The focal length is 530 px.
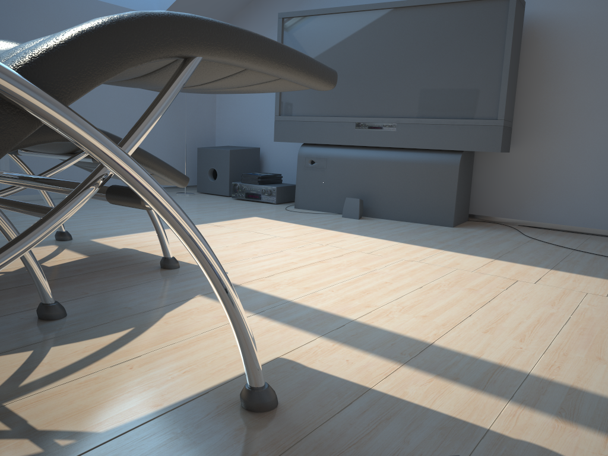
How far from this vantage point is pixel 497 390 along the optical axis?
1.14 m

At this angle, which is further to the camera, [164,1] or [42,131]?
[164,1]

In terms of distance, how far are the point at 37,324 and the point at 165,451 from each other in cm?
74

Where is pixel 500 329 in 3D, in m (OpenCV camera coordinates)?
(0.57, 0.30, 1.53)

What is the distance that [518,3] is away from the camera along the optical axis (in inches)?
124

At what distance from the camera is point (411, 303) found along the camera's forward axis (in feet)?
5.74

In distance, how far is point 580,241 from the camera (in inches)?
122

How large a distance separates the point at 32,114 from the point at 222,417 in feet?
2.09

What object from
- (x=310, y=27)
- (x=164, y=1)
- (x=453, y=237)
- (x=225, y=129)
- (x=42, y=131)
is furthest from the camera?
(x=225, y=129)

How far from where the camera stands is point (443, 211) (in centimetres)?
343

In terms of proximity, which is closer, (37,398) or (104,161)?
(104,161)

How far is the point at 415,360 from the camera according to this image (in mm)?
1284

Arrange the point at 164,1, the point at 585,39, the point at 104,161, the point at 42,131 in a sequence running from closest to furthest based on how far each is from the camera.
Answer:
the point at 104,161
the point at 42,131
the point at 585,39
the point at 164,1

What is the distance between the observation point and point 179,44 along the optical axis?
0.81 meters

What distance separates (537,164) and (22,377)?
10.9 feet

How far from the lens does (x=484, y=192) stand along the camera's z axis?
12.3 feet

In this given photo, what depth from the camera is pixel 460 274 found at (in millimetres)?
2177

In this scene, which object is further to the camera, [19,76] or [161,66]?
[161,66]

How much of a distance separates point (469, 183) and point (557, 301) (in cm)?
192

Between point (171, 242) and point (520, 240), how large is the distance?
1.95 m

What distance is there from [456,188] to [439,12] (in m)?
1.12

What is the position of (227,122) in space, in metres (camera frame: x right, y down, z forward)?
(-0.75, -1.03, 5.10)

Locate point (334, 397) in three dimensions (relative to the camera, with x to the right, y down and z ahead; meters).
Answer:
(0.06, 0.35, 1.08)
